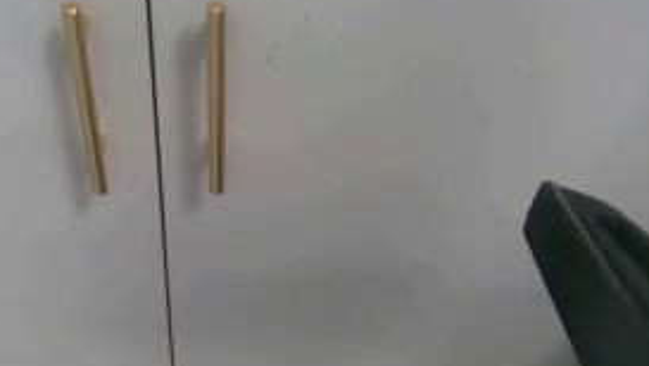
How far away does the cabinet doors at (141, 122) sit from the point where this was shot? Use inches. No need to be exact. Leave out the unit. -> 19
The spot at pixel (533, 58) — depth? Use inches. No need to be exact. Leave out the unit. -> 20
Is the spot at pixel (43, 62) less than 30 inches from the camera? -> yep
What distance is the spot at pixel (43, 341) from the camera at? Use inches. No need to be exact. Leave out the unit. -> 25
Now determine: the spot at pixel (590, 43) or the spot at pixel (291, 231), which is farther from the camera? -> spot at pixel (291, 231)
What's the z-distance of the spot at pixel (234, 222) from the camera? Use inches. No need to be exact. Leave out the unit. -> 22
How far into the scene is the spot at pixel (433, 276), counting from the camera? Use inches. No need to be exact. Leave out the unit. -> 25
